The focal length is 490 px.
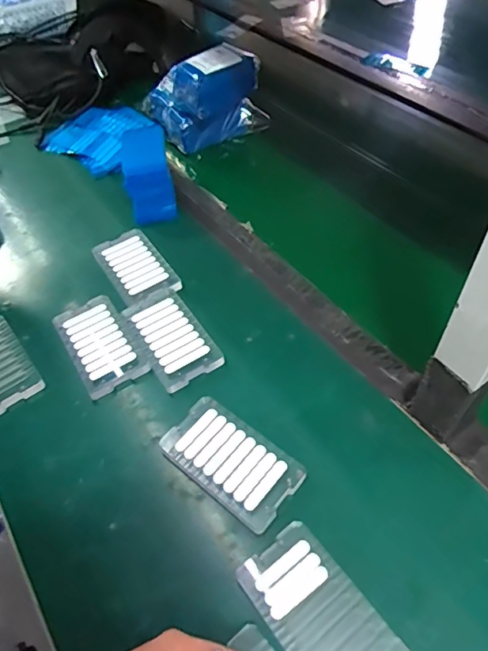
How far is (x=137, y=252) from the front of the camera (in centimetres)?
62.2

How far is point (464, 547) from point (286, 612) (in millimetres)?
149

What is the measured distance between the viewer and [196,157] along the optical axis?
30.69 inches

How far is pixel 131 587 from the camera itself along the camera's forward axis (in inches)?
15.15

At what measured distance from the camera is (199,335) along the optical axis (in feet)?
1.73

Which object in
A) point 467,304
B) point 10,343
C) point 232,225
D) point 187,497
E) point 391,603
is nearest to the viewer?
point 467,304

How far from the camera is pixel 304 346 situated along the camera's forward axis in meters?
0.53

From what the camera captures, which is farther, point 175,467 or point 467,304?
point 175,467

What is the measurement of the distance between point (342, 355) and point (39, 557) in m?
0.34

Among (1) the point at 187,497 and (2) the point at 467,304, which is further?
(1) the point at 187,497

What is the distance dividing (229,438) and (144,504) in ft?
0.31

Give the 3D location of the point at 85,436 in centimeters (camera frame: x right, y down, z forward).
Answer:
(-15.4, 10.8, 47.4)

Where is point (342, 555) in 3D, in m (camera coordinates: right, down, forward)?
(0.078, 0.184, 0.391)

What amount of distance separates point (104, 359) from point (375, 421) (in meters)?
0.28

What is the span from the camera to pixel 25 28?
1.05m

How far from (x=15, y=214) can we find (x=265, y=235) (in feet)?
1.35

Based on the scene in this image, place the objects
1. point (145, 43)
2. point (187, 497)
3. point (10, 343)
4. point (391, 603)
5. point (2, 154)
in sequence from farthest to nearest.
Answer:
1. point (145, 43)
2. point (2, 154)
3. point (10, 343)
4. point (187, 497)
5. point (391, 603)

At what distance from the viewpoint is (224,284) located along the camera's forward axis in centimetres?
57.9

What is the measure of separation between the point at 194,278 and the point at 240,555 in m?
0.32

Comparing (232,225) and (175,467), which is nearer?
(175,467)

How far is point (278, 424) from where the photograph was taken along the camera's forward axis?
46.6 centimetres

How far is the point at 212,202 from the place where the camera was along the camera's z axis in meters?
0.70

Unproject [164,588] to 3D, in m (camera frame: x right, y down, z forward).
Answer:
(-0.063, 0.205, 0.382)
